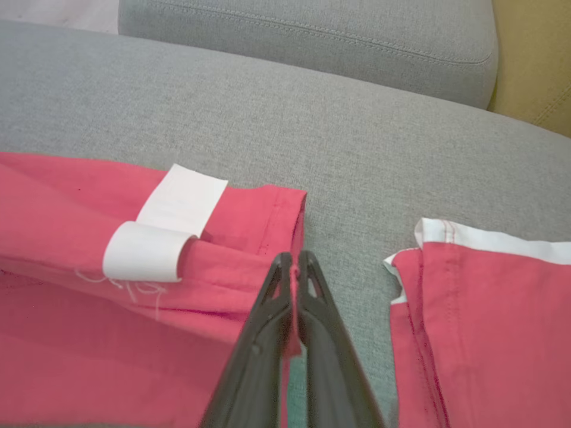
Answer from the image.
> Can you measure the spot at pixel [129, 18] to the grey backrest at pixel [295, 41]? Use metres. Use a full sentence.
The distance of the spot at pixel [129, 18] from the grey backrest at pixel [295, 41] is about 0.234 meters.
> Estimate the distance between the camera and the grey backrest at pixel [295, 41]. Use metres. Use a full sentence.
In this image, the depth of the grey backrest at pixel [295, 41] is roughly 0.389 meters.
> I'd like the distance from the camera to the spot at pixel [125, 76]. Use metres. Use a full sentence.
The spot at pixel [125, 76] appears at a camera distance of 0.249 meters.
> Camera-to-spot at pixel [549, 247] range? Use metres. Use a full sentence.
In this image, the depth of the spot at pixel [549, 247] is roughly 0.161 meters.
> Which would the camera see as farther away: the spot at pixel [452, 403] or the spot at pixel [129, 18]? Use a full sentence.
Between the spot at pixel [129, 18] and the spot at pixel [452, 403], the one that lies farther from the camera is the spot at pixel [129, 18].
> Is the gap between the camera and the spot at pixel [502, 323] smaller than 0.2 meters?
Yes.
